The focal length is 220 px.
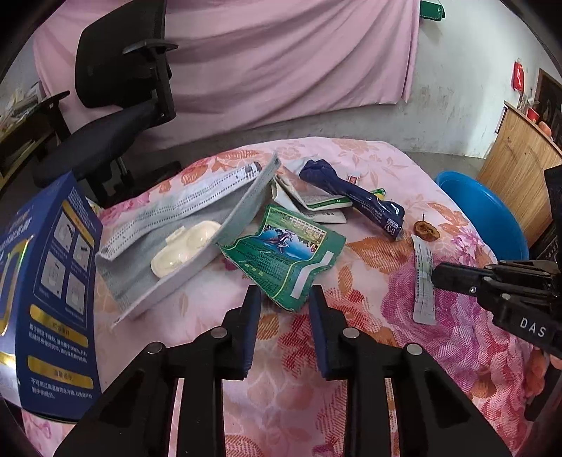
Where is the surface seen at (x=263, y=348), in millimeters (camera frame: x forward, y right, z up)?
(100, -10, -58)

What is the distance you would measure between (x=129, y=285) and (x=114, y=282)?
1.1cm

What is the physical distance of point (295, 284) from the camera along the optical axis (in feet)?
0.390

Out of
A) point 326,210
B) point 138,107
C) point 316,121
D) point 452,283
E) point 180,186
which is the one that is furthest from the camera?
point 316,121

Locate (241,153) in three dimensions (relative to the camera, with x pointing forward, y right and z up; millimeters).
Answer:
(248, -49, 102)

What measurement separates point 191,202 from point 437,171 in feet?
5.215

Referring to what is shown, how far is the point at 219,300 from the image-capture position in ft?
0.388

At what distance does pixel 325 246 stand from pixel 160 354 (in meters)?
0.112

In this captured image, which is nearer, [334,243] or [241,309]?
[241,309]

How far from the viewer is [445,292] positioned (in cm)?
12.1

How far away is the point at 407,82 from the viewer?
0.782 metres

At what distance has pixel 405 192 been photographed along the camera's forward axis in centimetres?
21.6

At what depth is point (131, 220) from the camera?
0.118 metres

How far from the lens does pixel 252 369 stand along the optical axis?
93mm

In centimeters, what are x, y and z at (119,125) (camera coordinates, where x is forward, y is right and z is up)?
(34.3, -37.5, 25.8)

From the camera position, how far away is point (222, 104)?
746 mm

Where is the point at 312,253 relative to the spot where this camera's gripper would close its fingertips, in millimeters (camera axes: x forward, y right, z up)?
(5, 19, 24)

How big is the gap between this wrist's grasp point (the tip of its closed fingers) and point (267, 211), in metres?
0.056

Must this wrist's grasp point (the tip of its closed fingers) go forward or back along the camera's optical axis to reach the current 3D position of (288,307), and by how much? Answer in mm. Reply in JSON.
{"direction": "back", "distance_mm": 20}

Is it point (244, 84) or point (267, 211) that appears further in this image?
point (244, 84)

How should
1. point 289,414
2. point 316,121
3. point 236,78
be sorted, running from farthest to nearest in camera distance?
point 316,121 > point 236,78 > point 289,414

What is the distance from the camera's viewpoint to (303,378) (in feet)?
0.296

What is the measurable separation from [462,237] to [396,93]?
1.103 meters

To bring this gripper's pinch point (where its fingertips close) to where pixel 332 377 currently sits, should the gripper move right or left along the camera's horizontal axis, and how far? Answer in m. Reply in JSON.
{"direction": "right", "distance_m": 0.018}

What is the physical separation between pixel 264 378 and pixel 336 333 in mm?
45

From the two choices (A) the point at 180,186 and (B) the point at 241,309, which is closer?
(B) the point at 241,309

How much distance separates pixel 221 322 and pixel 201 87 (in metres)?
0.889
